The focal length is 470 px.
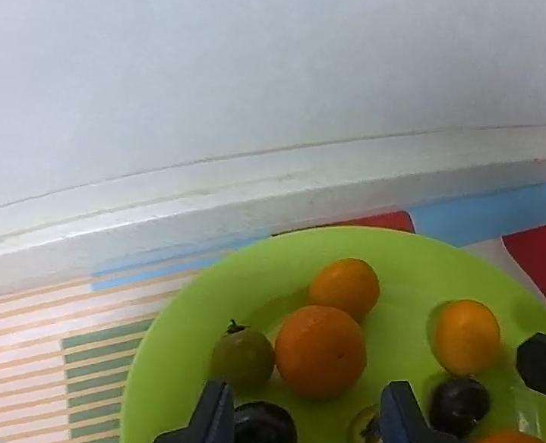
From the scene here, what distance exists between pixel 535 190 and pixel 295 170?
0.615 feet

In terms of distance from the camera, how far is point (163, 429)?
172mm

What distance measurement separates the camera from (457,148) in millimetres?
286

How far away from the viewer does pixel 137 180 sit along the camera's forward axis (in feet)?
0.780

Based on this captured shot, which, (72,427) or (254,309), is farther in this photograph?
(254,309)

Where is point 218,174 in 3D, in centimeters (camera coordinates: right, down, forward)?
(-2.9, -2.6, 25.0)

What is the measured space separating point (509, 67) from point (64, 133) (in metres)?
0.262

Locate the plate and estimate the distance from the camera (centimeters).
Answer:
(176,322), 21.1 centimeters

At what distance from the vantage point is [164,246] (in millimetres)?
248

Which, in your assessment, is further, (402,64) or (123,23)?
(402,64)

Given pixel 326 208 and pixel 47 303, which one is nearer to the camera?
pixel 47 303

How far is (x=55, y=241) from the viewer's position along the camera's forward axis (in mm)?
225

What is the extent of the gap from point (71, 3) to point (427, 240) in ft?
0.723

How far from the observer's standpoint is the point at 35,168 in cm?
21.3

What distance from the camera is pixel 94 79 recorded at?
0.646 ft

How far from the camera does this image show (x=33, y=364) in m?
0.207

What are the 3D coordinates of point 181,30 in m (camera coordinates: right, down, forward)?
(-0.042, -0.087, 0.196)

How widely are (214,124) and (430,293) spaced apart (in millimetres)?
143
